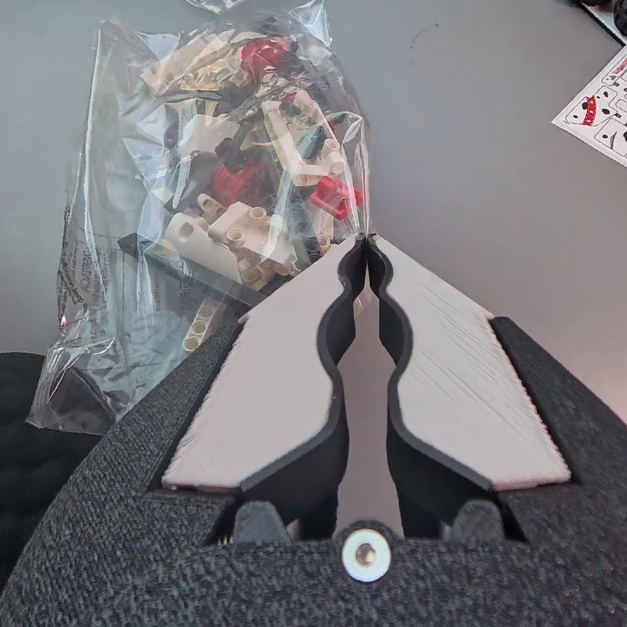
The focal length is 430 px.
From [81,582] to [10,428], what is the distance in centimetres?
15.2

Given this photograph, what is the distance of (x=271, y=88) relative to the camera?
0.198 meters

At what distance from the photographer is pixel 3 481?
0.177 meters

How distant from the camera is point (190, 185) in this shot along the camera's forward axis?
19.5 centimetres

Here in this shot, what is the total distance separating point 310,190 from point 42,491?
14.8 centimetres

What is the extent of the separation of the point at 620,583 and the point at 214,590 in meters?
0.049

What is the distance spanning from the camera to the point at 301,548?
0.181 feet

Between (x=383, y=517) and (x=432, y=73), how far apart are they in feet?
0.919

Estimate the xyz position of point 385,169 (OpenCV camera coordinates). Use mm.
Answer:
(45, -88, 250)

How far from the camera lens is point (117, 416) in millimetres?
184

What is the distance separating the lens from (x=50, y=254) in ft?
0.779

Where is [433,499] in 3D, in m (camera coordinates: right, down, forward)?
(0.021, 0.031, 0.073)

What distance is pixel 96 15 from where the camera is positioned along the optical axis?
317 mm

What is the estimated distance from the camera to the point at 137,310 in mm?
185

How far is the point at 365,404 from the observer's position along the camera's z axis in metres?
0.197

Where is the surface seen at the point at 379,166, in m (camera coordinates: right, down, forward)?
(0.042, -0.091, 0.252)
